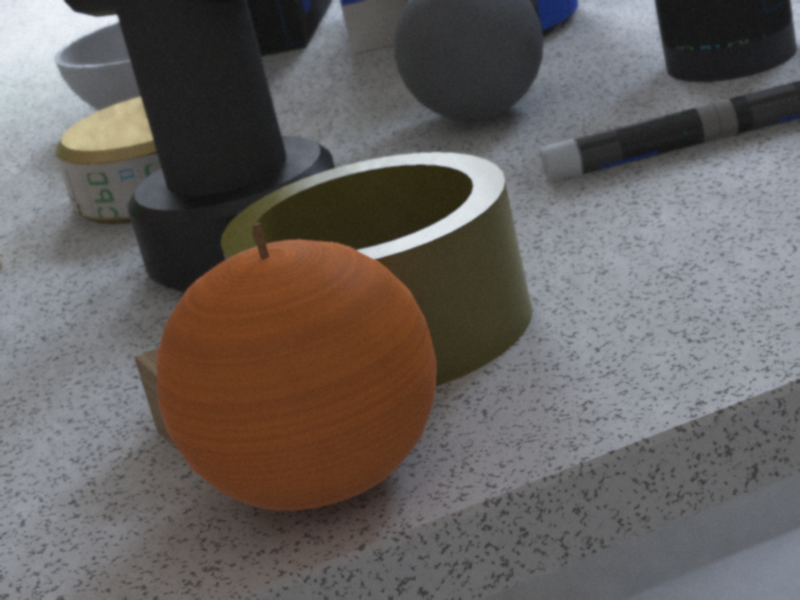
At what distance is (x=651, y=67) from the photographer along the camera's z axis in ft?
2.76

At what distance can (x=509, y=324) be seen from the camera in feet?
1.97

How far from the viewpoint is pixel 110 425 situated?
0.61 m

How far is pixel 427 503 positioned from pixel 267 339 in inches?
2.75

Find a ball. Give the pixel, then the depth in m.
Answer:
(468,54), 0.787 m

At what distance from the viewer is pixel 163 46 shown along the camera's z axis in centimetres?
68.1

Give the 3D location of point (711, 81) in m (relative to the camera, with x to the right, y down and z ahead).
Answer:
(0.137, -0.096, 0.803)

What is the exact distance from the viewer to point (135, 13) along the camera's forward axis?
679 mm

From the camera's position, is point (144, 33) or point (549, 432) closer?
point (549, 432)

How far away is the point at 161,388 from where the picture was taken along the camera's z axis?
514mm

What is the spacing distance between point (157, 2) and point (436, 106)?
0.566 feet

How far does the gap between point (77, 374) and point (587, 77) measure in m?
0.31

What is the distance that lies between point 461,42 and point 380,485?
0.990 feet

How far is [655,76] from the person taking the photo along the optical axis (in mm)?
829

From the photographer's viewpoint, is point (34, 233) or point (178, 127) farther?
point (34, 233)

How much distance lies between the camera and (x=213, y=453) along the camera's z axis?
50.1 cm

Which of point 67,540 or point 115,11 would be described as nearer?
point 67,540

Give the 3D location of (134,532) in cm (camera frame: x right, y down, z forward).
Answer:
(-7.8, 6.9, 54.2)
